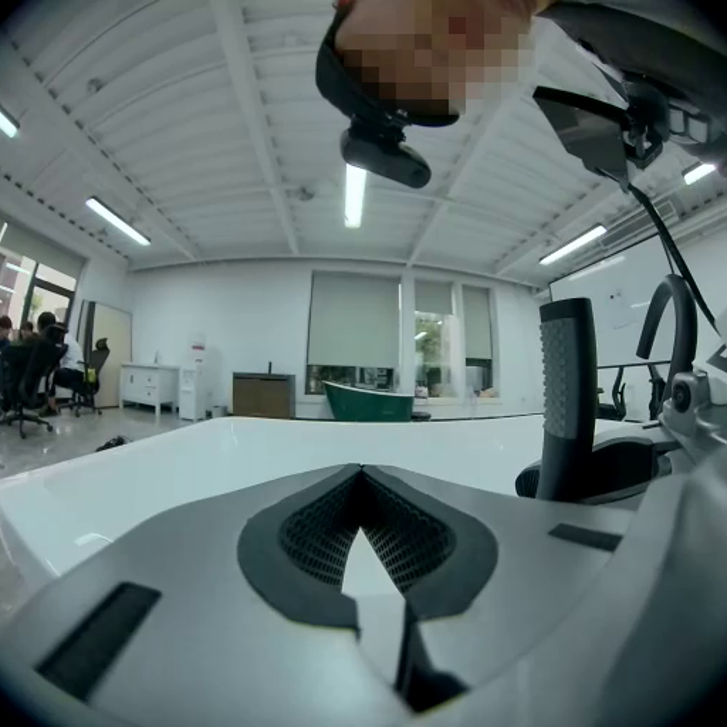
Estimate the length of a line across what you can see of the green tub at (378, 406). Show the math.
True span ≈ 113.8 cm
Edge pixels: (327, 399), (412, 415)
Apparent span = √((412 - 327)² + (415 - 399)²) = 86 px
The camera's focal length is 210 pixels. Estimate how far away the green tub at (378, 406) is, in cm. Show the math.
Depth = focal length × true span / apparent span = 210 × 113.8 / 86 = 277.9 cm
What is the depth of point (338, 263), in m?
3.484
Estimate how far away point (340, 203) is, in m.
2.337
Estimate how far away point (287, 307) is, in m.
3.340
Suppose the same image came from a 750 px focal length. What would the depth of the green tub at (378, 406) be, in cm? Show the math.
Depth = focal length × true span / apparent span = 750 × 113.8 / 86 = 992.4 cm
